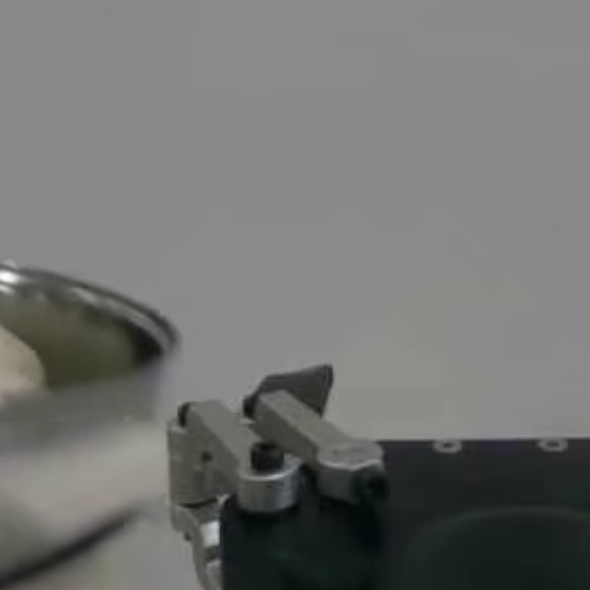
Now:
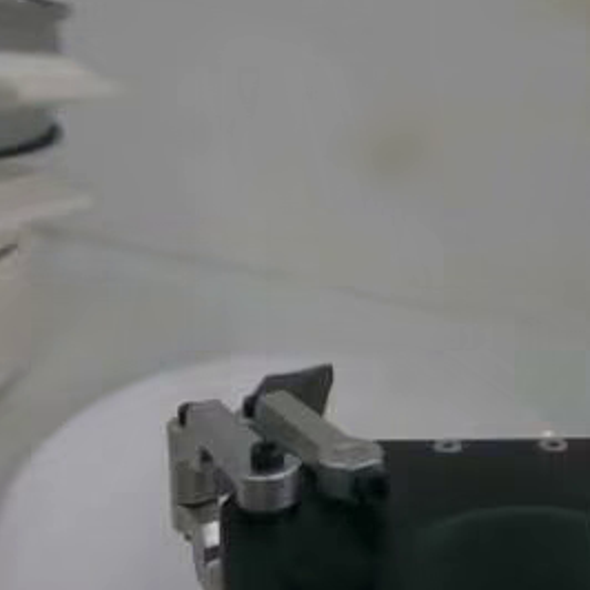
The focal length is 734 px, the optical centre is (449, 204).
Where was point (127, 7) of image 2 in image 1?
[272, 286]
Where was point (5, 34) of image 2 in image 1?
[76, 415]
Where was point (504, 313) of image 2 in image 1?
out of view
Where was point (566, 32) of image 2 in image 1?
out of view
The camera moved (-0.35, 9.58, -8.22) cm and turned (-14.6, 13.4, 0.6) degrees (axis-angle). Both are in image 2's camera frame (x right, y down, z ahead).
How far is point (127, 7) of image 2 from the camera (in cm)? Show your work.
Match in image 1: (272, 286)
Lens distortion: small
With the camera's turn undone = (272, 286) rotated by (14.6, -13.4, -0.6) degrees = (74, 99)
Shift in y = 99 - 7 = 92 px
Pixels from centre = 99 - 204 = -105 px
Depth = (focal length × move down - pixels from centre × move ahead) / shift = (734 × 9.58 - (-105) × (-8.22)) / 92 = (7031.72 - 863.1) / 92 = 6168.62 / 92 = 67.1 cm
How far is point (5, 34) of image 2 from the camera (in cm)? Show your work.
Match in image 1: (76, 415)
Lens distortion: small
With the camera's turn undone = (76, 415) rotated by (14.6, -13.4, -0.6) degrees = (-149, 245)
Shift in y = 245 - 34 = 211 px
Pixels from centre = 245 - 204 = 41 px
Depth = (focal length × move down - pixels from centre × move ahead) / shift = (734 × 9.58 - 41 × (-8.22)) / 211 = (7031.72 - (-337.02)) / 211 = 7368.74 / 211 = 34.9 cm
